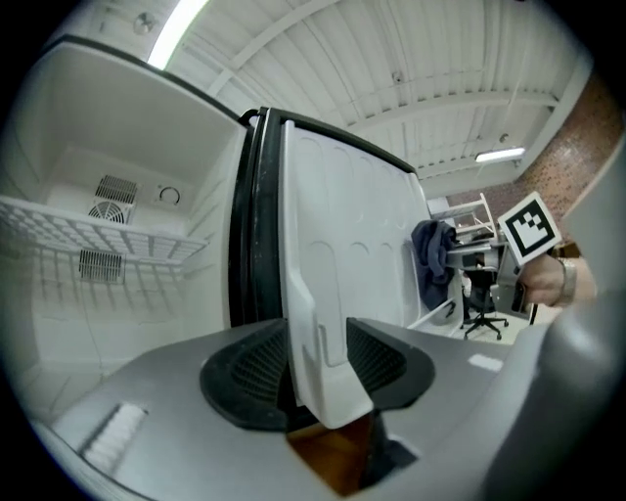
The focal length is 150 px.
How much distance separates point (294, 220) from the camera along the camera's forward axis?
152 mm

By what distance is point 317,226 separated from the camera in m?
0.184

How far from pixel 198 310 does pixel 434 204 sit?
13.611 feet

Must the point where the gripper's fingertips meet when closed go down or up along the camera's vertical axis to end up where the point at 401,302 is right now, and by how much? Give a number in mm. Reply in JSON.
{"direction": "down", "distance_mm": 40}

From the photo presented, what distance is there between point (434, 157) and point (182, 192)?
3.588 m

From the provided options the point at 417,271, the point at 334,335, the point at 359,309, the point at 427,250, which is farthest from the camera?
the point at 417,271

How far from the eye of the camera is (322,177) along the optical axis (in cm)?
20.6

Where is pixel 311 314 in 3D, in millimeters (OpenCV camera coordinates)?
(-4, 56, 117)

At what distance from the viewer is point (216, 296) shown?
14.7 centimetres

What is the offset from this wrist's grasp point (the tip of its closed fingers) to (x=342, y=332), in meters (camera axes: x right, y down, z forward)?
(0.025, 0.052, 0.059)

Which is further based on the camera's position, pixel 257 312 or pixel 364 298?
pixel 364 298

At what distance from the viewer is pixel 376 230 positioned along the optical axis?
0.753 ft

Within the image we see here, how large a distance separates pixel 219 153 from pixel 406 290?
41.6 centimetres

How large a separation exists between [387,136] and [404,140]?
1.069 feet

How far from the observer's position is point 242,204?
149 mm

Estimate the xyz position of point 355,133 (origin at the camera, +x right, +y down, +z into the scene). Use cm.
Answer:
(52.8, -153.1, 166.5)

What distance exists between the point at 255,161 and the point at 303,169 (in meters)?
0.066

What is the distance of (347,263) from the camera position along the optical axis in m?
0.192

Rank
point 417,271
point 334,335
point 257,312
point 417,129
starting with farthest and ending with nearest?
1. point 417,129
2. point 417,271
3. point 334,335
4. point 257,312

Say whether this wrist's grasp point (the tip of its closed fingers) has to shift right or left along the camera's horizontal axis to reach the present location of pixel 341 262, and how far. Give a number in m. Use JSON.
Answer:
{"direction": "right", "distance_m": 0.025}

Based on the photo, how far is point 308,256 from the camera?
17.0cm

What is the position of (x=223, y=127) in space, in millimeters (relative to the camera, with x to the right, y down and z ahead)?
(-154, -200, 183)

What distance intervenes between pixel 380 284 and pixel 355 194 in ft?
0.484

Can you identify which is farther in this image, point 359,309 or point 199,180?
point 199,180

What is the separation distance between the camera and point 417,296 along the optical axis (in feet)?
0.803

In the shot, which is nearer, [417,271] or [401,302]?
[401,302]

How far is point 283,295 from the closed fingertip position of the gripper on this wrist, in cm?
4.9
